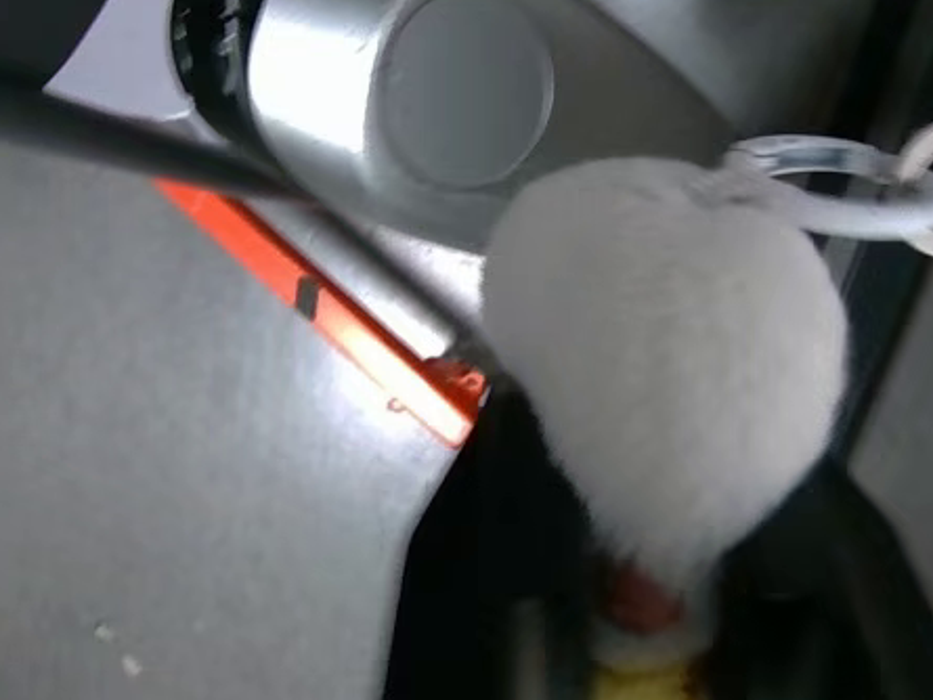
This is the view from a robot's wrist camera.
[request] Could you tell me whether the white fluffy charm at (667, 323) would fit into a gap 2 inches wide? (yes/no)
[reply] yes
